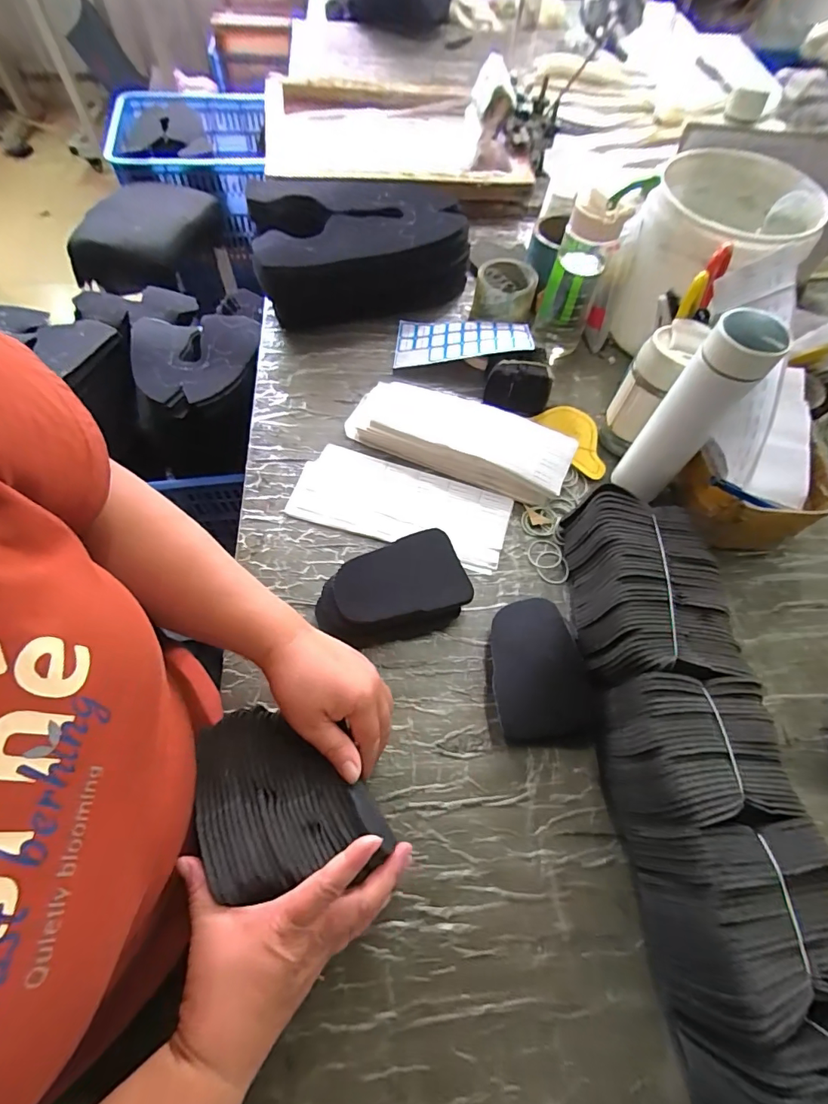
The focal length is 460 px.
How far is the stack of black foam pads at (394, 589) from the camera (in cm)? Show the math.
Opposite edges: (317, 626), (462, 567)
Physical span ≈ 16.9 cm
Span in pixels = √((462 - 317)² + (626 - 567)²) = 157 px
Depth = focal length · physical span / span in pixels = 460 · 16.9 / 157 = 49.5 cm
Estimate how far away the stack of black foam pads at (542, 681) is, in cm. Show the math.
Opposite edges: (542, 598), (542, 745)
Physical span ≈ 15.0 cm
Span in pixels = 745 - 598 = 147 px
Depth = focal length · physical span / span in pixels = 460 · 15.0 / 147 = 46.9 cm
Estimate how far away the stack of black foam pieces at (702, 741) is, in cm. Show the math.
Opposite edges: (601, 750), (780, 751)
Physical span ≈ 16.3 cm
Span in pixels = √((780 - 601)² + (751 - 750)²) = 179 px
Depth = focal length · physical span / span in pixels = 460 · 16.3 / 179 = 41.9 cm
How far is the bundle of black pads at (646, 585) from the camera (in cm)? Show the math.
Opposite edges: (597, 488), (753, 684)
Physical span ≈ 26.4 cm
Span in pixels = √((753 - 597)² + (684 - 488)²) = 251 px
Depth = focal length · physical span / span in pixels = 460 · 26.4 / 251 = 48.4 cm
